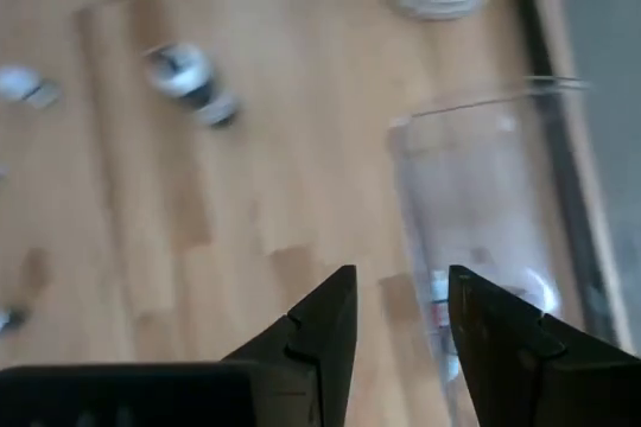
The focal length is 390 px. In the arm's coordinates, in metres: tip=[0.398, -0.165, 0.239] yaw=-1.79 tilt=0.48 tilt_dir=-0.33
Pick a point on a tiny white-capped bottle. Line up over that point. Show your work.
Tiny white-capped bottle: pixel (16, 82)
Where the gripper would land: (362, 265)
Gap right in the image ≈ -0.276 m
Gap up in the image ≈ 0.142 m
Image right, in the arm's axes = (cos(yaw), sin(yaw)) = (cos(-1.79), sin(-1.79)) = (-0.217, -0.976)
Image up, in the arm's axes = (-sin(yaw), cos(yaw)) = (0.976, -0.217)
Move = gap right × image right + gap up × image up = -0.276 × (-0.217, -0.976) + 0.142 × (0.976, -0.217) = (0.198, 0.239) m
Goal = tip + move = (0.398, -0.165) + (0.198, 0.239) = (0.596, 0.074) m
Distance to move = √(0.198² + 0.239²) = 0.310 m
Lined up before moving (within 0.02 m)? 0.310 ≥ 0.02, so no
